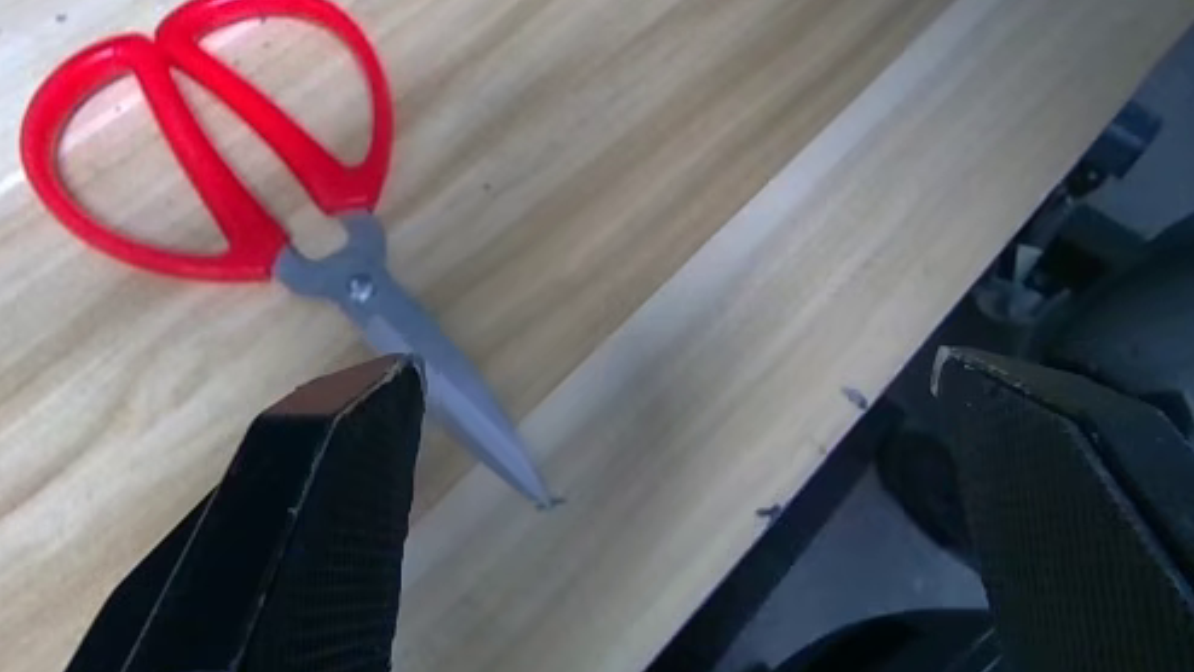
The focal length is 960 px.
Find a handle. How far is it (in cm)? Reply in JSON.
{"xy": [339, 187], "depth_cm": 23.5}
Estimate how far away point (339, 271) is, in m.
0.225
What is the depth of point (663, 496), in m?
0.208
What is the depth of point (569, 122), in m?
0.253
